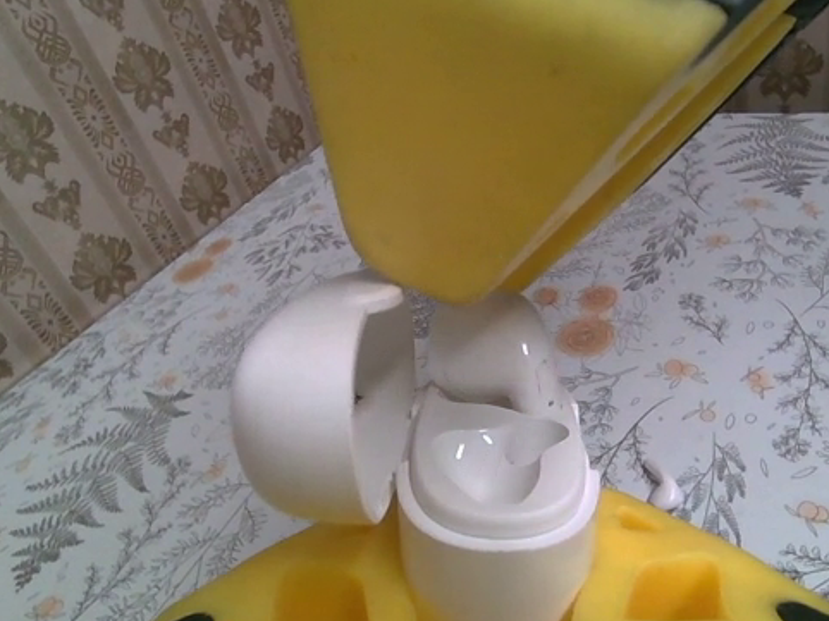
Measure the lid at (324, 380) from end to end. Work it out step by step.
Actual span ~ 2.3 cm
Edges: (305, 516), (339, 278)
Span in the image = sqrt((339 - 305)**2 + (516 - 278)**2) = 240 px
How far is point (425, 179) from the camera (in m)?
0.058
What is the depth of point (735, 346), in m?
0.415
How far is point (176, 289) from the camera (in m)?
0.630
